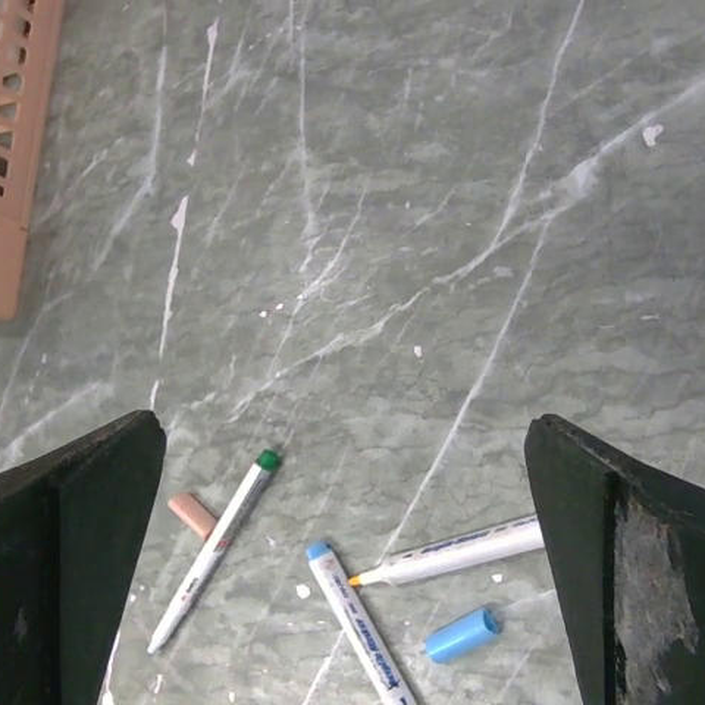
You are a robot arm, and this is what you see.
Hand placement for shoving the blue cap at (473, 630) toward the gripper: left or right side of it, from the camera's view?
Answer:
Right
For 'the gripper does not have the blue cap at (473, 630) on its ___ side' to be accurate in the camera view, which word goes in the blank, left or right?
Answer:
Left
